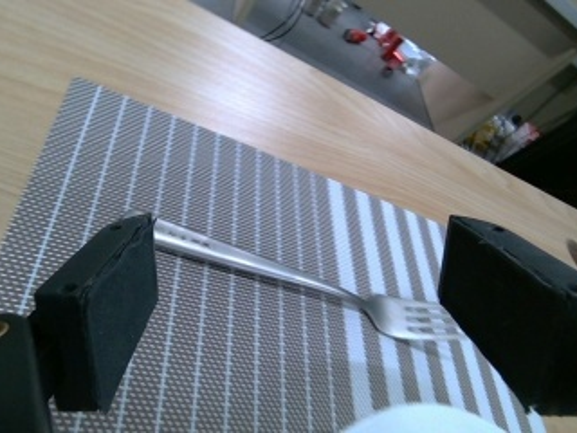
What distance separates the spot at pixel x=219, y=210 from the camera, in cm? 19.1cm
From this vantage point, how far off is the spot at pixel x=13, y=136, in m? 0.153m
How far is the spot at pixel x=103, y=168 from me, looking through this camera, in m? 0.168m
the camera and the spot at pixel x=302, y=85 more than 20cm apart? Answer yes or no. yes
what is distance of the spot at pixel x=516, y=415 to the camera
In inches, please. 9.3in
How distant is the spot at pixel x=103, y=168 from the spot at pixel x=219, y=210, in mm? 56mm
